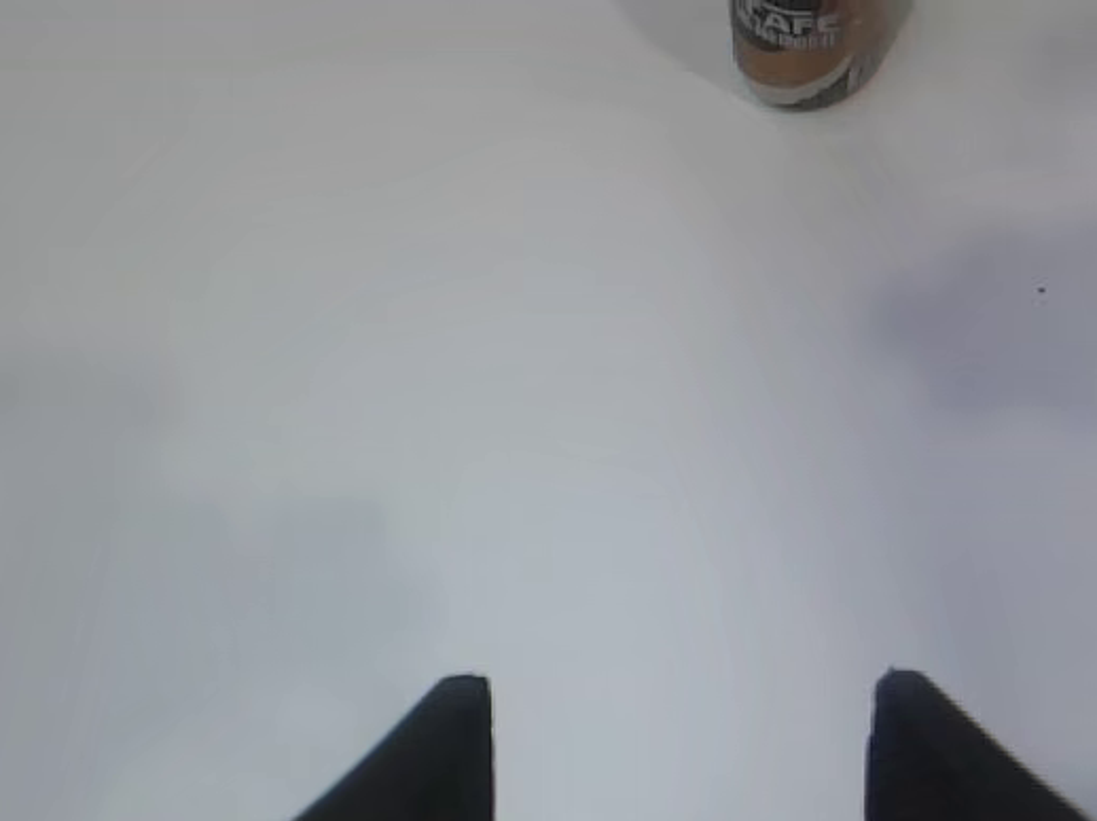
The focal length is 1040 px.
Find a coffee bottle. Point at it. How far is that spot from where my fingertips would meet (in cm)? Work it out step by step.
Where the fingertips would meet: at (679, 748), depth ≈ 12.0 cm
Coffee bottle: at (807, 53), depth ≈ 36.9 cm
Forward = object depth − fingertip depth = 36.9 − 12.0 = 24.9 cm
Right of the fingertips ≈ 5.0 cm
Down from the fingertips ≈ -18.0 cm
Distance = √(forward² + right² + down²) = √(24.9² + 5.0² + (-18.0)²) = 31.1 cm
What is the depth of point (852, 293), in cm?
39.9
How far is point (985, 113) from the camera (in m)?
0.41
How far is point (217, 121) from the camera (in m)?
0.44
